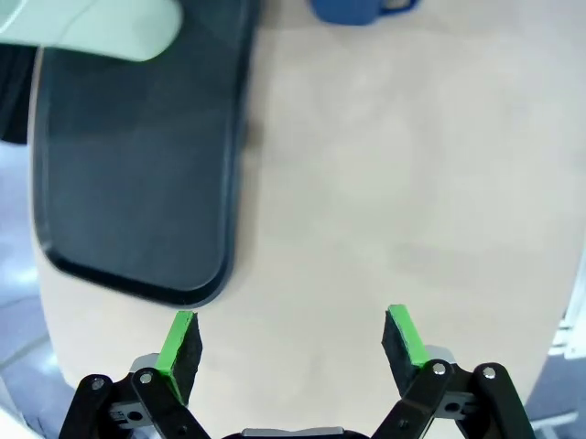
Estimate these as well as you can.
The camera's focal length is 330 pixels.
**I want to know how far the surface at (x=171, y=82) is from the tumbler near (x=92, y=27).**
3.8 inches

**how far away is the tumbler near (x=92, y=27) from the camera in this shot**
6.4 inches

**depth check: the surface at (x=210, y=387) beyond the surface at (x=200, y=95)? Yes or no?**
yes

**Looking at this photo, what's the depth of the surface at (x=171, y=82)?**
9.9 inches

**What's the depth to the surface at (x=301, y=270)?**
10.5 inches

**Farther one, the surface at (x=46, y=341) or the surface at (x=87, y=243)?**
the surface at (x=46, y=341)

